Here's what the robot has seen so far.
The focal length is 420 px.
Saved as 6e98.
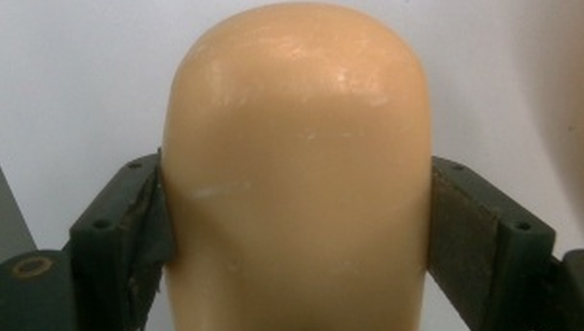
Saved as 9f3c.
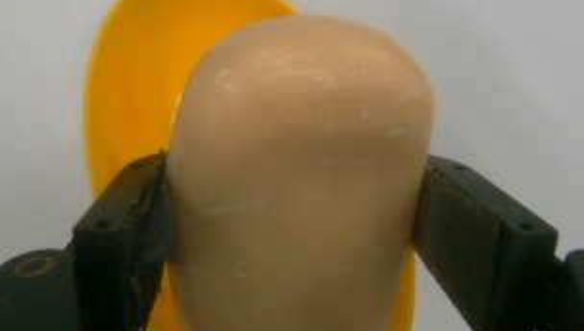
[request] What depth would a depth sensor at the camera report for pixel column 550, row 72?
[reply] Around 7.6 inches.
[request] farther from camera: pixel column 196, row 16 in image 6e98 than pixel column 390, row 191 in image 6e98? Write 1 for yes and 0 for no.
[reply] 1
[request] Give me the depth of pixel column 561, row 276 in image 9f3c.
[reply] About 2.7 inches.
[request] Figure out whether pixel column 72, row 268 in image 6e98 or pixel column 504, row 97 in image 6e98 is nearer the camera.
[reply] Pixel column 72, row 268 in image 6e98.
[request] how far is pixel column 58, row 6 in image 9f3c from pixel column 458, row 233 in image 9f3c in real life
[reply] About 6.4 inches.
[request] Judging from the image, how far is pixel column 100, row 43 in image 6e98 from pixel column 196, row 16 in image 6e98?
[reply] Looks like 1.3 inches.
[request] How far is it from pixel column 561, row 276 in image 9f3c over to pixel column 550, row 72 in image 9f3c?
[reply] Just about 6.1 inches.
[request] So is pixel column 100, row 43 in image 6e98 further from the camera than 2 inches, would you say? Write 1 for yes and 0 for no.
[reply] 1
